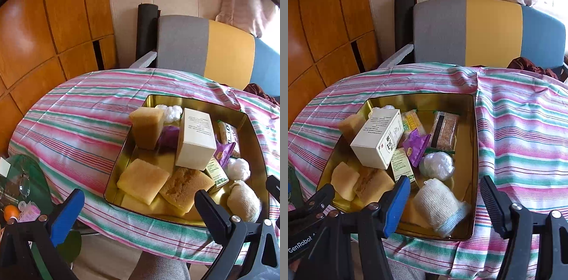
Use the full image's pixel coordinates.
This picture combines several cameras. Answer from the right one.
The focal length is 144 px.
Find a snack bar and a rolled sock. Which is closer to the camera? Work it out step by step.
Snack bar: at (444, 130), depth ≈ 27.2 cm
Rolled sock: at (441, 206), depth ≈ 16.3 cm
Depths: 16.3 < 27.2
Closer to the camera: rolled sock
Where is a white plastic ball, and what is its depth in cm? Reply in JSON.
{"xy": [437, 165], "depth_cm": 21.2}
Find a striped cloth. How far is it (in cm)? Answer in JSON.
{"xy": [553, 139], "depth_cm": 27.8}
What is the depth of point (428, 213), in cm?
16.1
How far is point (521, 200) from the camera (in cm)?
19.6
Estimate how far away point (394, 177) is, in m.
0.223
